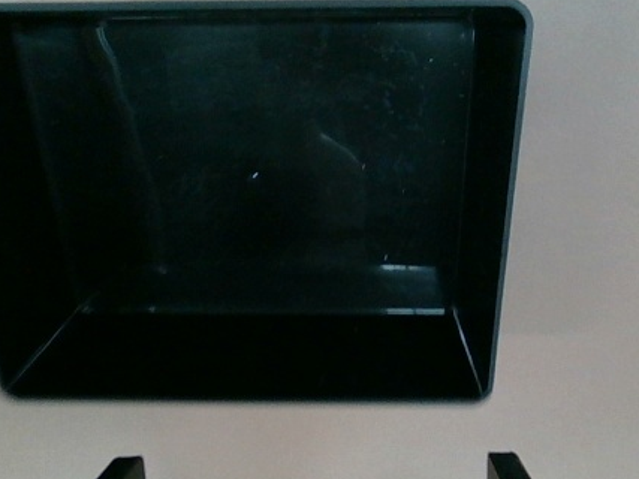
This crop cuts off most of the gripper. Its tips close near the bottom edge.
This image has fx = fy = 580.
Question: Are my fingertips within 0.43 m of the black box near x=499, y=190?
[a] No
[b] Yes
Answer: b

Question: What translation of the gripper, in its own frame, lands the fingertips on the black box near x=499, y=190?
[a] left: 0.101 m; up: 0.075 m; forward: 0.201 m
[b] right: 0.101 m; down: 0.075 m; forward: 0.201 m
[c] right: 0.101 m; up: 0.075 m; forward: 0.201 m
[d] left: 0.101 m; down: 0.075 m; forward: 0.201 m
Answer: c

